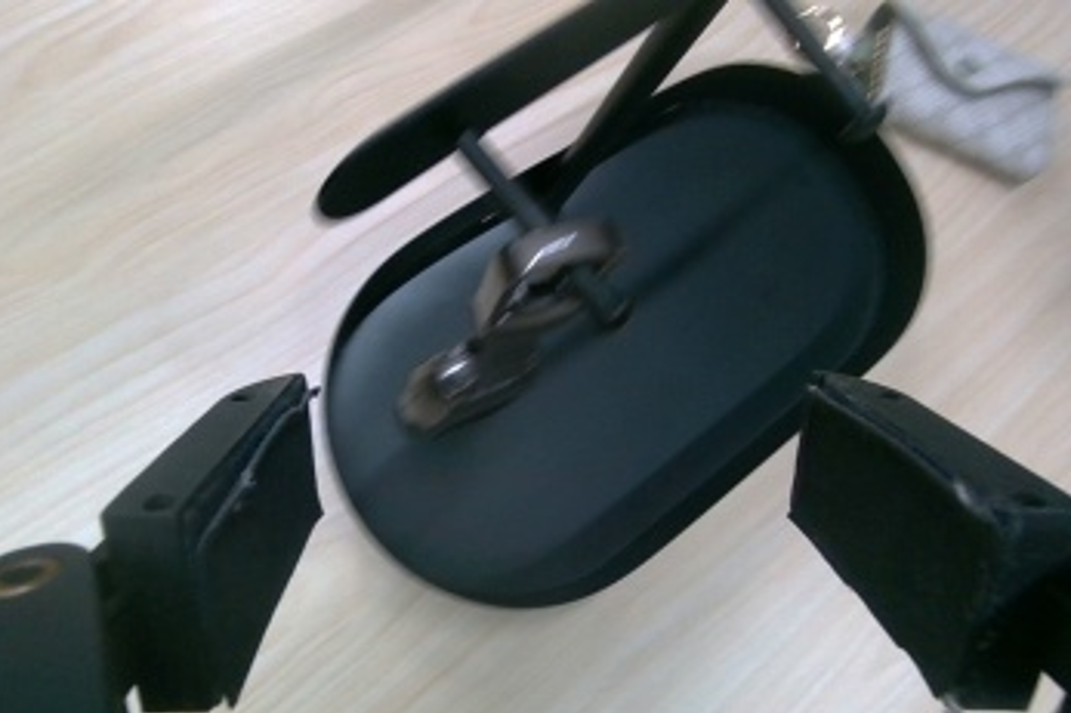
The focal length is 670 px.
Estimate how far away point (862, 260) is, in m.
0.331
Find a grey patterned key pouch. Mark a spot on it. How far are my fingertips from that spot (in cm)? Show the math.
Where the fingertips would meet: pixel (548, 415), depth: about 11.4 cm
Grey patterned key pouch: pixel (964, 94), depth: about 33.7 cm
Forward = object depth - fingertip depth = 33.7 - 11.4 = 22.3 cm
Right of the fingertips: about 23.1 cm
Down from the fingertips: about -14.8 cm
Total distance = sqrt(forward^2 + right^2 + down^2) = sqrt(22.3^2 + 23.1^2 + (-14.8)^2) = 35.4 cm
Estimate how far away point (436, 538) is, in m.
0.268
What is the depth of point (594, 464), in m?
0.286
